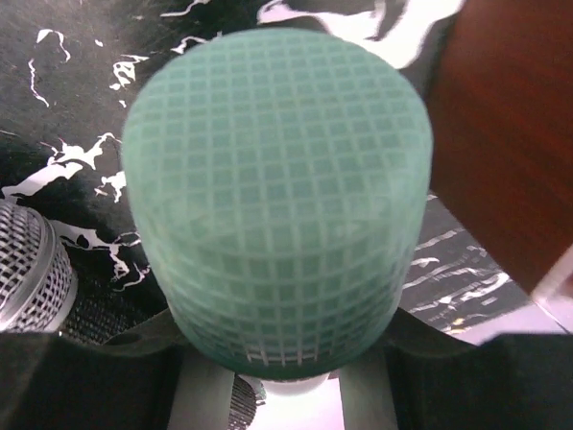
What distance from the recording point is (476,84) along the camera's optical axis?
104mm

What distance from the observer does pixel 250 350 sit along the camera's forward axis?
7.2 centimetres

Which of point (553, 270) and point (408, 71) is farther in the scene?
point (408, 71)

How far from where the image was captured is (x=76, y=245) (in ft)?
0.497

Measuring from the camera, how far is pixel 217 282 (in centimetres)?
6.1

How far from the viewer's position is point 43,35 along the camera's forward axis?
0.093 meters

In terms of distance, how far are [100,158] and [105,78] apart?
3.0cm

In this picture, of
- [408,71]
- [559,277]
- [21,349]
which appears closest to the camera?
[21,349]

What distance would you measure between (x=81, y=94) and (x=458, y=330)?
0.385 feet

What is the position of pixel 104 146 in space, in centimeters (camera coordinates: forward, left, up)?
(11.9, 5.8, 2.2)

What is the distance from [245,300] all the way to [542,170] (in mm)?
80

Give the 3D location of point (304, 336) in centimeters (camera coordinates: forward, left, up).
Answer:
(6.9, -0.3, -2.2)

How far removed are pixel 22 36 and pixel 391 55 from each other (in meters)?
0.098

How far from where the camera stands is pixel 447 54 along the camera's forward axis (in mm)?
112

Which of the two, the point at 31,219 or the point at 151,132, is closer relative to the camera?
the point at 151,132

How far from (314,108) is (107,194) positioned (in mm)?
98

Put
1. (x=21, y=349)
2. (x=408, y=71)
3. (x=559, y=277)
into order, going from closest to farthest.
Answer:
1. (x=21, y=349)
2. (x=559, y=277)
3. (x=408, y=71)

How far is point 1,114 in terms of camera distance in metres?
0.106

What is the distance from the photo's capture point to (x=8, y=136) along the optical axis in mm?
111

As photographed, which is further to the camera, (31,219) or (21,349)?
(31,219)

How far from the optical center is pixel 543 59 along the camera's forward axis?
0.086 metres

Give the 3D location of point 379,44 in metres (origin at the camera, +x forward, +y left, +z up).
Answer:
(0.109, -0.027, 0.050)

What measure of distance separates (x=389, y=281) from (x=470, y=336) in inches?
1.16
